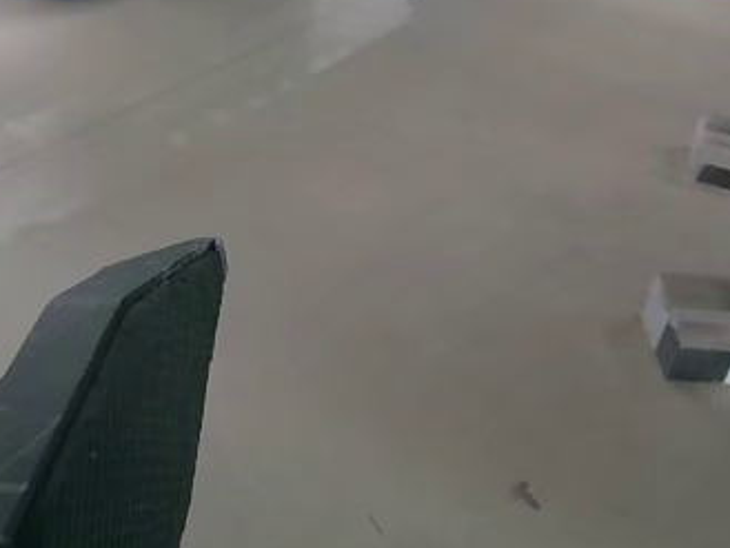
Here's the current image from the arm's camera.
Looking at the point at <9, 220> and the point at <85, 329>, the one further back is the point at <9, 220>.
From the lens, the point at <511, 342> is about 24.7 centimeters away.
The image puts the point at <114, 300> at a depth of 7.8 centimeters.
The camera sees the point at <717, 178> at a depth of 32.0 centimeters.
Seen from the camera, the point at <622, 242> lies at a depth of 28.9 centimeters.
